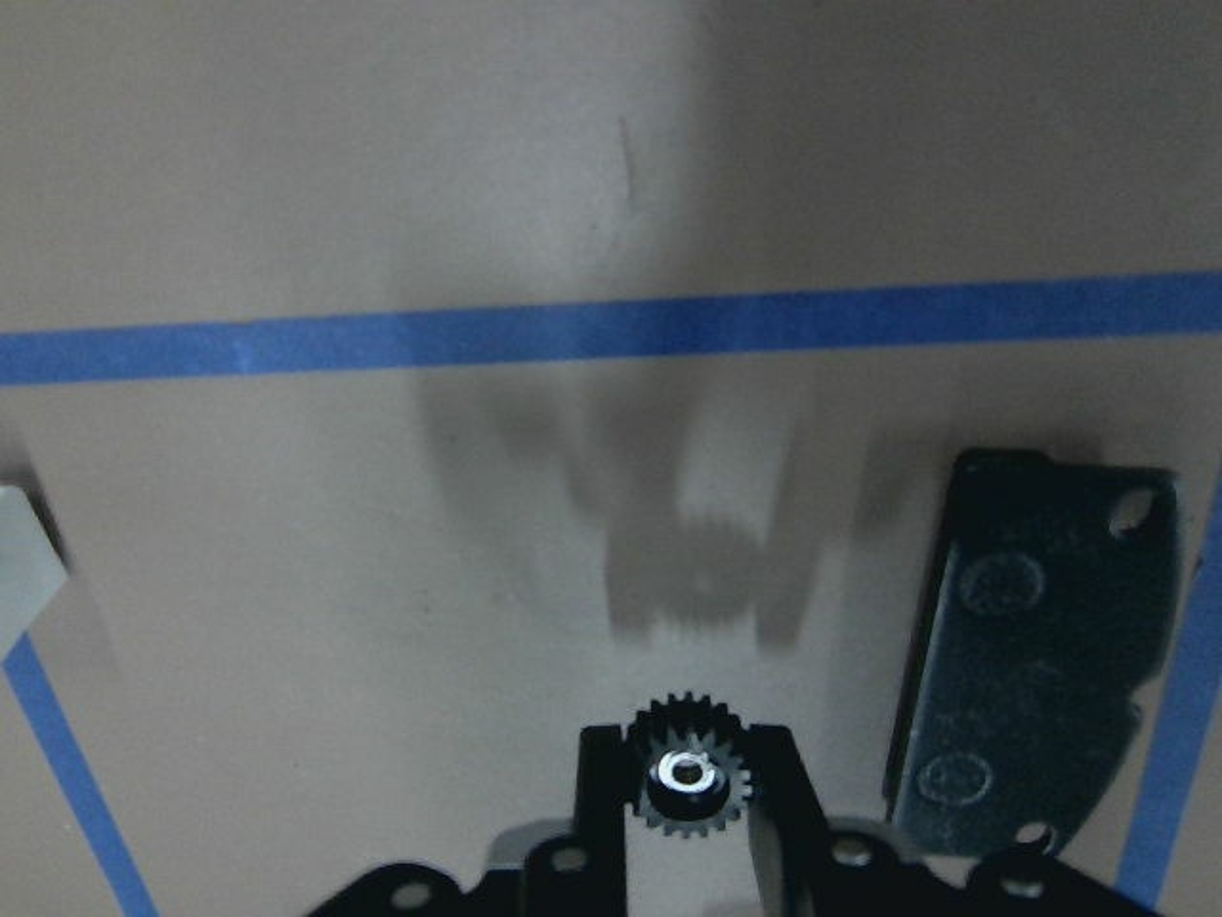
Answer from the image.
Query: Not the length, the width: how wide is the bearing gear?
Result: 1.6 cm
